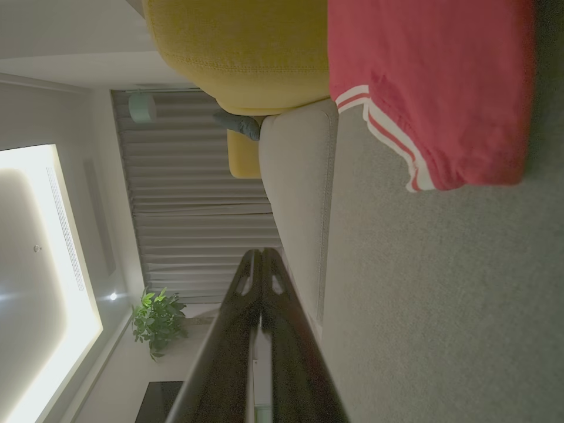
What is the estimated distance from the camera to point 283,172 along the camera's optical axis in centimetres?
102.6

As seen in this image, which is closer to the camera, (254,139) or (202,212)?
(254,139)

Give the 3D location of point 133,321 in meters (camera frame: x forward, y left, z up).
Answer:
(3.772, 2.074, -1.524)

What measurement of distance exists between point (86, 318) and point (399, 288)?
3970mm

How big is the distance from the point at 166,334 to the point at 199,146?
92.79 inches

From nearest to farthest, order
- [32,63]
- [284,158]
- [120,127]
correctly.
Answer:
[284,158]
[32,63]
[120,127]

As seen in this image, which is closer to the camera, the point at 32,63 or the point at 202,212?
the point at 32,63

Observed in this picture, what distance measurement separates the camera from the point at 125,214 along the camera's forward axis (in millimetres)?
3676

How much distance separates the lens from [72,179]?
2.961 metres

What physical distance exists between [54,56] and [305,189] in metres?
1.839

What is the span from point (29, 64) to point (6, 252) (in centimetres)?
150.9

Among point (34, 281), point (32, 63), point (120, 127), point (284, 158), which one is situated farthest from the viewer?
point (120, 127)

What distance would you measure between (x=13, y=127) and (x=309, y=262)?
9.234 feet

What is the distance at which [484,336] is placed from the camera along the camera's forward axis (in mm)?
148

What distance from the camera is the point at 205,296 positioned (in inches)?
167.32

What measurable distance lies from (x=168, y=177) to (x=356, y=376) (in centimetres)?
380.4

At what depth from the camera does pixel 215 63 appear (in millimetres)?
492

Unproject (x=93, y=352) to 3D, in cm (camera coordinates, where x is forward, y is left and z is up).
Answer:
(316.8, 226.5, -169.7)

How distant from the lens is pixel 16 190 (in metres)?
2.304

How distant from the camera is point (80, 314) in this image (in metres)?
3.085

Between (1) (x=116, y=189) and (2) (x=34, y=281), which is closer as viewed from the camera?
(2) (x=34, y=281)

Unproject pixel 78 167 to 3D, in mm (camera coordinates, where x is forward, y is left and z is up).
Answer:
(3054, 2245, 497)

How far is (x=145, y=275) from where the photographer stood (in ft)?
13.225
